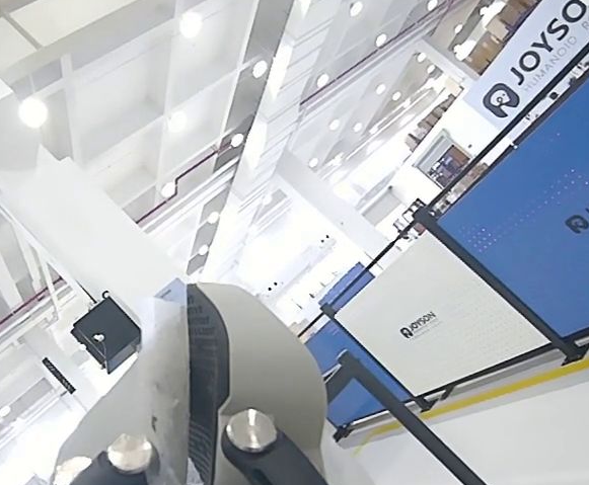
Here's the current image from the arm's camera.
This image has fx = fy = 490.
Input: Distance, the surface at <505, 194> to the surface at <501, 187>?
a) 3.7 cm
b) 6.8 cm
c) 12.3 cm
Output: a) 3.7 cm
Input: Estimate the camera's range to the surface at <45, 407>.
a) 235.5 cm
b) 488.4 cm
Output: b) 488.4 cm
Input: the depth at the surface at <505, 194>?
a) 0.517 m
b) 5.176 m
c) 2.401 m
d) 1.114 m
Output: c) 2.401 m
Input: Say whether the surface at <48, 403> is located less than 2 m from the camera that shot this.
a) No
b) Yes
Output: a) No
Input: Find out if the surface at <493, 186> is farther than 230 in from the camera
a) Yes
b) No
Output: b) No
